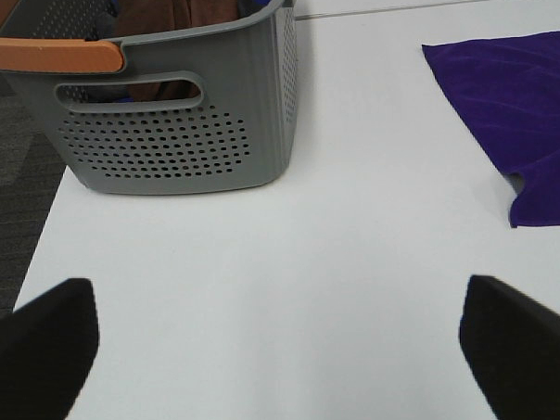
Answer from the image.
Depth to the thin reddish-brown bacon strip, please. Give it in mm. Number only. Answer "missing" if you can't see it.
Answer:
missing
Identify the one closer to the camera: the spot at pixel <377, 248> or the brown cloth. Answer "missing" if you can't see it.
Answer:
spot at pixel <377, 248>
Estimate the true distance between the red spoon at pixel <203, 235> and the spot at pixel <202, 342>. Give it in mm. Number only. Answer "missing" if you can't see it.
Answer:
missing
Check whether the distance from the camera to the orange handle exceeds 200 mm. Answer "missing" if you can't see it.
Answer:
Yes.
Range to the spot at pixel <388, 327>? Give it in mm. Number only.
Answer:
376
